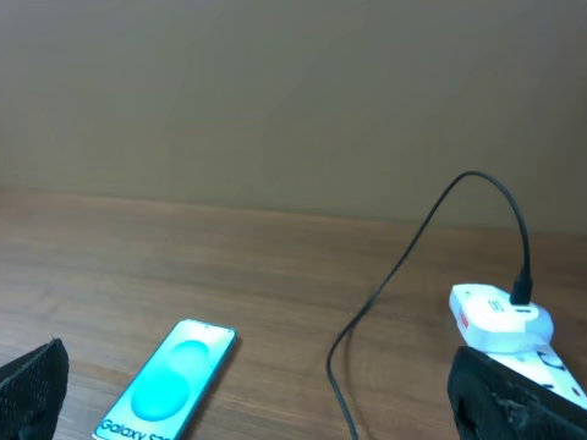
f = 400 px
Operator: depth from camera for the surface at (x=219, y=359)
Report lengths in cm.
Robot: 37.1 cm
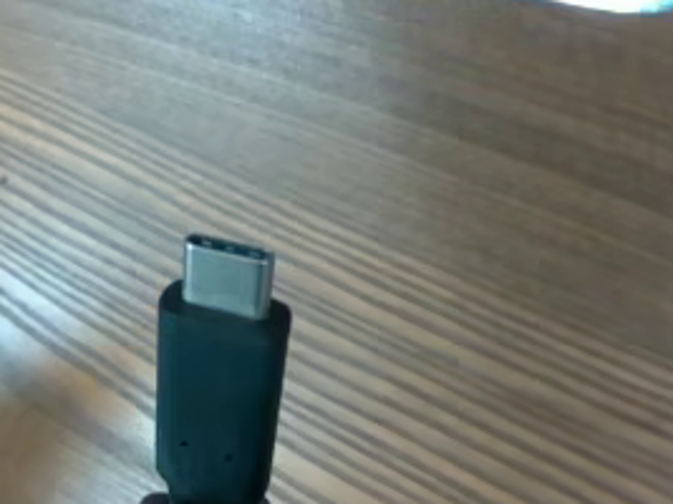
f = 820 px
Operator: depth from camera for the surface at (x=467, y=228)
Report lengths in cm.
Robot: 30.7 cm
